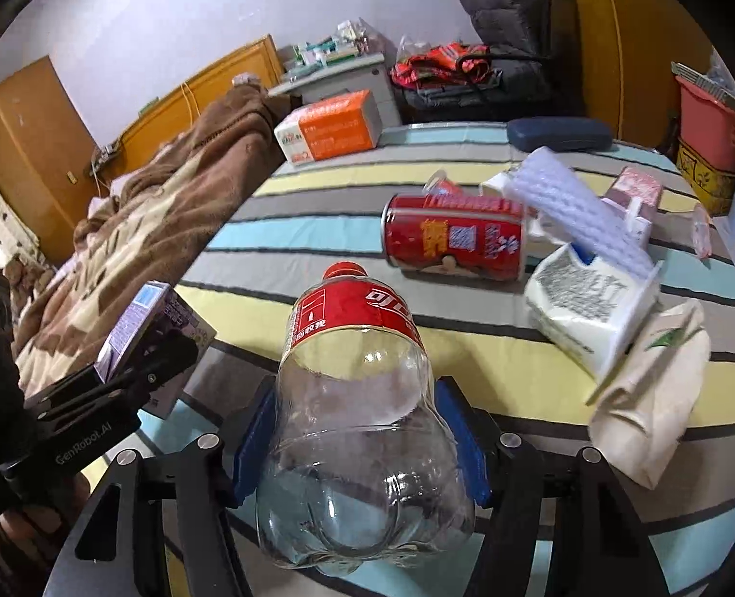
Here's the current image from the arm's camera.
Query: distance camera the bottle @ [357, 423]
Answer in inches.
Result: 3.2in.
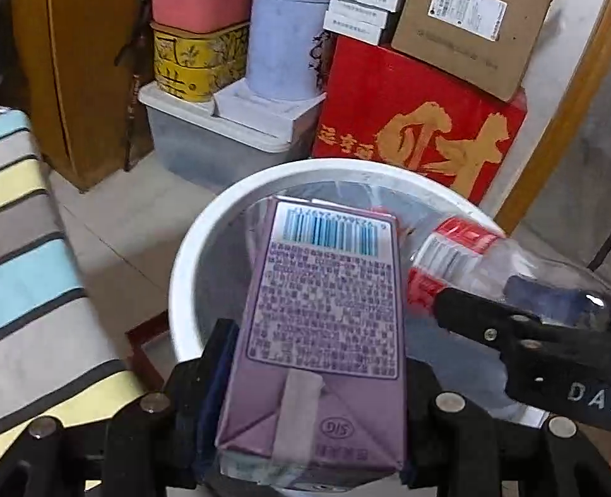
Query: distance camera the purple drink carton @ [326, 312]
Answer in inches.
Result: 3.4in.
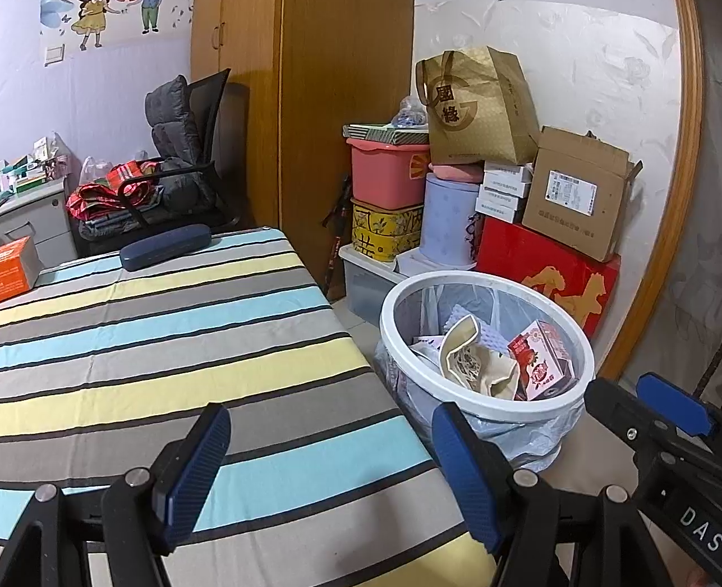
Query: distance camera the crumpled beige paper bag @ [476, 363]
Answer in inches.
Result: 13.7in.
